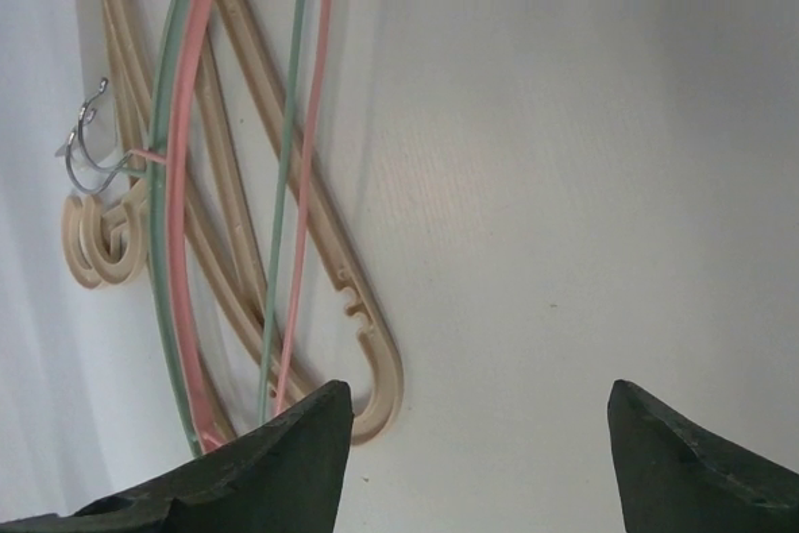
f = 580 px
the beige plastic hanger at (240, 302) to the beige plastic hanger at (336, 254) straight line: 8 cm
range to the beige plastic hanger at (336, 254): 31 cm
